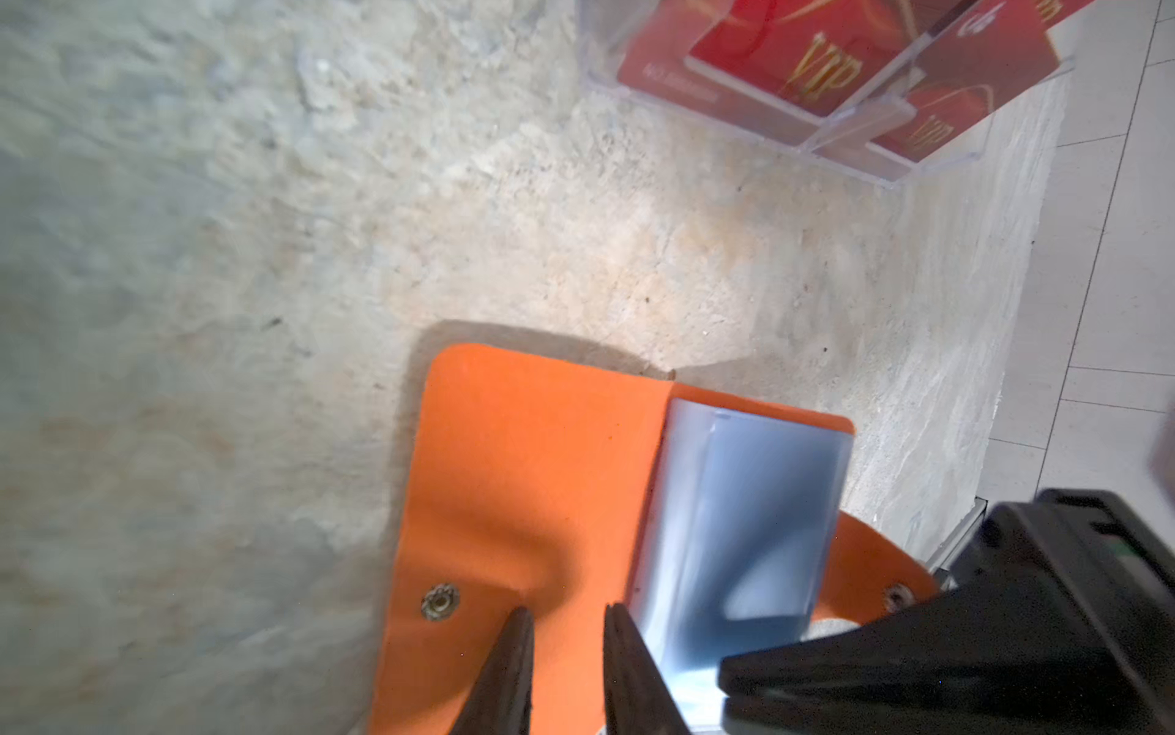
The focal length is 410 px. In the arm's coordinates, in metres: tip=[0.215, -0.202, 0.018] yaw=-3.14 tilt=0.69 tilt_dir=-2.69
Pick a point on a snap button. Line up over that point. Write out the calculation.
Snap button: at (439, 601)
Going straight down, the gripper lands at: (536, 602)
Error right in the picture ≈ -0.023 m
Error up in the picture ≈ 0.010 m
Picture right, in the arm's axes = (cos(yaw), sin(yaw)) = (cos(-3.14), sin(-3.14)) = (-1.000, -0.002)
Picture up, in the arm's axes = (-sin(yaw), cos(yaw)) = (0.002, -1.000)
Move = error right · picture right + error up · picture up = -0.023 · (-1.000, -0.002) + 0.010 · (0.002, -1.000) = (0.023, -0.010) m
Target = tip + move = (0.215, -0.202) + (0.023, -0.010) = (0.238, -0.212) m
Distance to move = √(0.023² + (-0.010)²) = 0.025 m
Lined up already (within 0.02 m)? 0.025 ≥ 0.02, so no
